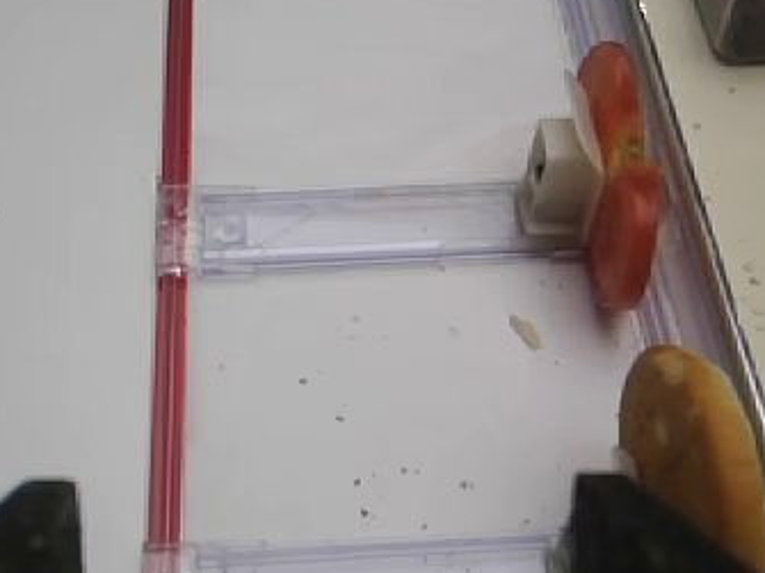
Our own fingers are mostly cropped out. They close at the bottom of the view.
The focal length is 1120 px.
Does the TCP fall short of the red strip after 400 mm along its heading? Return a boolean.
False

Do you know how far the fingertips are from the red tomato slice at (633, 195), in millimeters?
254 mm

Lateral offset direction of the red strip relative to the TCP: left or right?
Left

